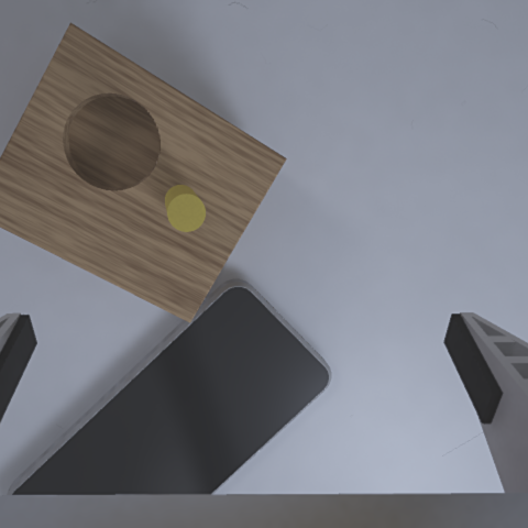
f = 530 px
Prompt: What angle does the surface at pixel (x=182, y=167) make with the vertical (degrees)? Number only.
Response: 90

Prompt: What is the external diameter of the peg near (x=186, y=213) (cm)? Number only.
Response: 1.1

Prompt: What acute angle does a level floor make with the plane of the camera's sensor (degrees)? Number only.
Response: 18

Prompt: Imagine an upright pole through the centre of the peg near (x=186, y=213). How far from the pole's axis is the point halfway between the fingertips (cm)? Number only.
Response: 1.9

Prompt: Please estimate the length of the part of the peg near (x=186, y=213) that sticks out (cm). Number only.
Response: 3.1

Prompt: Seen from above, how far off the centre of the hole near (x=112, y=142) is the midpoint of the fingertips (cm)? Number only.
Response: 4.7

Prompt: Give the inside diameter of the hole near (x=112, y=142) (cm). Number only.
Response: 3.1

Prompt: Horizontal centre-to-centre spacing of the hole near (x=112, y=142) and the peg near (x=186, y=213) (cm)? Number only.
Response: 2.9

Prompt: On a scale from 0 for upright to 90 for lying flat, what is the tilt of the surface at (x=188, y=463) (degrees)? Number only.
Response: 90

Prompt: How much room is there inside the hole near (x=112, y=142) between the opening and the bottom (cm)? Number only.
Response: 1.3

